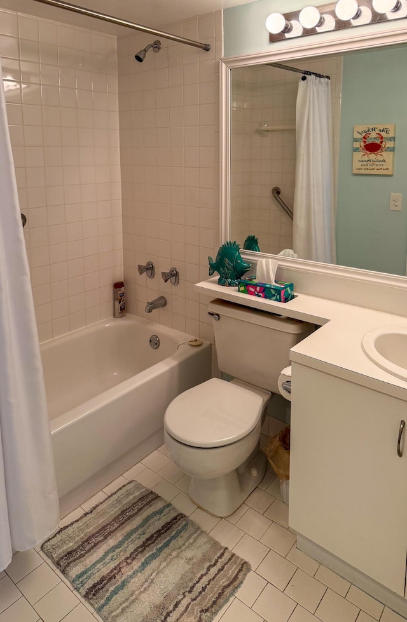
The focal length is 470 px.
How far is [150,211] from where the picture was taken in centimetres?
257

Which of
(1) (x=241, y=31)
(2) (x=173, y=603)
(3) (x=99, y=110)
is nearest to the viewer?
(2) (x=173, y=603)

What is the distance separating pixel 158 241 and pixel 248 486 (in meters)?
1.33

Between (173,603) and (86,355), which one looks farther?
(86,355)

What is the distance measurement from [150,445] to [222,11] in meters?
1.98

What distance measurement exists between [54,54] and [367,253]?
1725 mm

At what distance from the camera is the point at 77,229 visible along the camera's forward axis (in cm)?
254

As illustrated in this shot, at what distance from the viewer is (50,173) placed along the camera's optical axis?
236 centimetres

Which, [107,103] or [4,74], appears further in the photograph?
[107,103]

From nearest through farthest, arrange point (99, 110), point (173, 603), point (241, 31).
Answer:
point (173, 603), point (241, 31), point (99, 110)

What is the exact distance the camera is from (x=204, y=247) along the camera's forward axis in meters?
2.37

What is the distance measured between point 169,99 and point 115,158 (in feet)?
1.63

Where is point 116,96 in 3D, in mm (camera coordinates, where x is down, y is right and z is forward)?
(-1161, -472, 2561)

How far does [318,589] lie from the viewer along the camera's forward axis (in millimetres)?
1610

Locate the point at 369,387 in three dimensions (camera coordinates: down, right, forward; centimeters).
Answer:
(22, 47, 134)

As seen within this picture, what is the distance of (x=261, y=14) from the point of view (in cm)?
190

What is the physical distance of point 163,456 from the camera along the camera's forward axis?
2.30 meters

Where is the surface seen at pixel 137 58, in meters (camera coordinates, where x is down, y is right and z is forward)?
(-1.14, -0.30, 2.13)

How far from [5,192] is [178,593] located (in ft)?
4.57

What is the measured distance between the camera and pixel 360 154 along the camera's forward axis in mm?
1748

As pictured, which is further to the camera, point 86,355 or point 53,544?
point 86,355

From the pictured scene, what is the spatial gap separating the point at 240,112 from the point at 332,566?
184 centimetres

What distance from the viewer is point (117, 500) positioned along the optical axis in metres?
2.01
